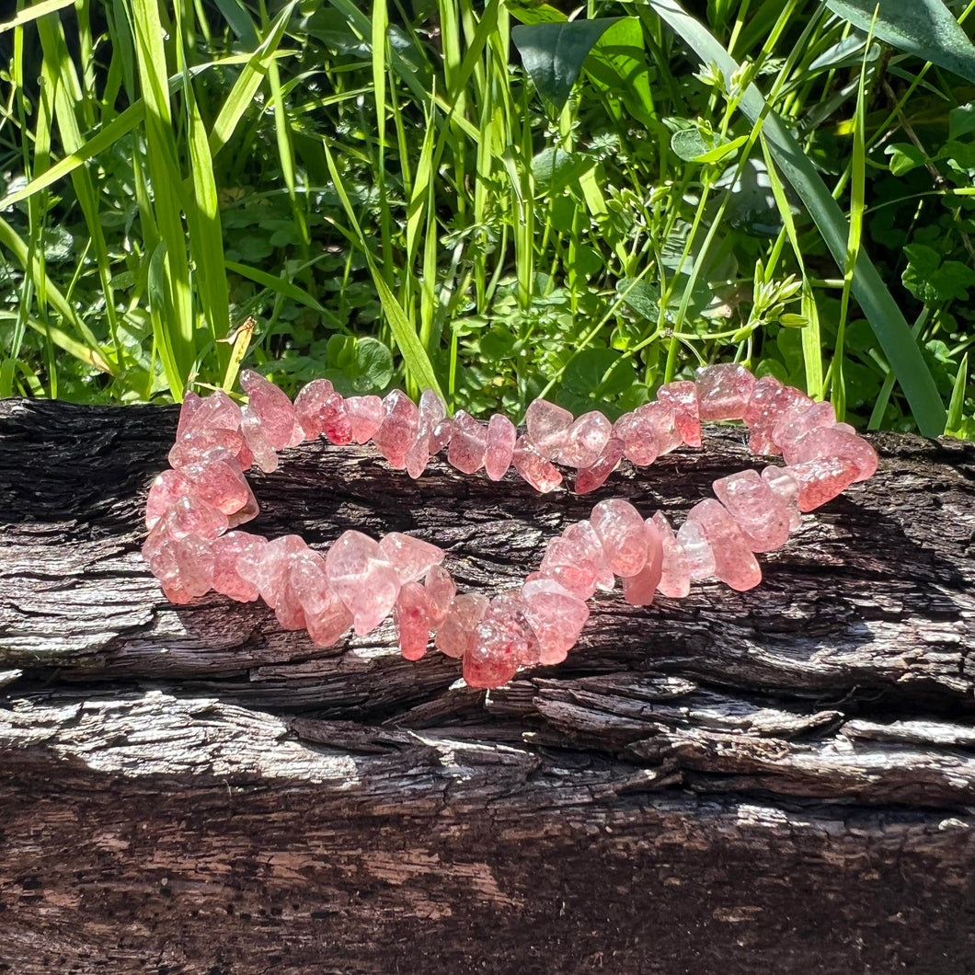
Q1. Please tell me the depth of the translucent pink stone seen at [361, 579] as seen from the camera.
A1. Around 14.4 centimetres.

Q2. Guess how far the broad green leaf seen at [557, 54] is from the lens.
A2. Around 17.7 centimetres.

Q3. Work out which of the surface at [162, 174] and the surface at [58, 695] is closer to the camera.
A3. The surface at [58, 695].

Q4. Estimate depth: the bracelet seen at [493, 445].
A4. Around 16.2 centimetres.

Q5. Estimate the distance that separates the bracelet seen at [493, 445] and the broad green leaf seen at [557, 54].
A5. Around 5.0 centimetres.

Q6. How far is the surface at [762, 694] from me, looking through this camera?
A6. Around 14.2 centimetres.

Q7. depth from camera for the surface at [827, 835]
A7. Around 13.5 centimetres.

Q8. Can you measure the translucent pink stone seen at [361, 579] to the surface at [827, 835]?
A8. Around 4.9 centimetres.

